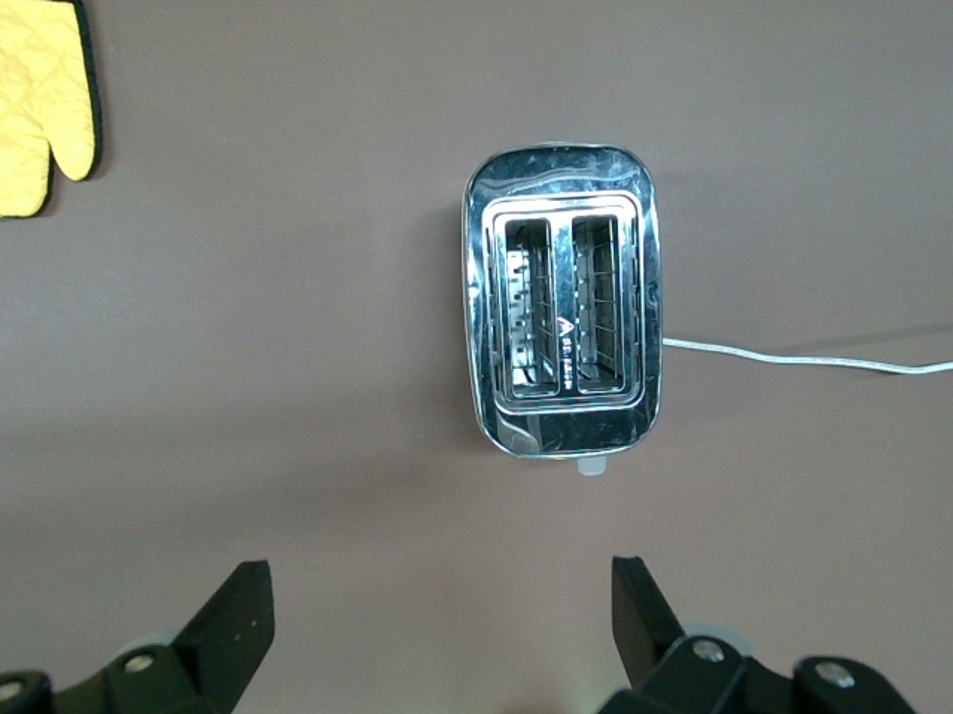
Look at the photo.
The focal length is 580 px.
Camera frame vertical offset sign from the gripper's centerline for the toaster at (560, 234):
up
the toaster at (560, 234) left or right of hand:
right
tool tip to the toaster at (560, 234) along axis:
29.9 centimeters
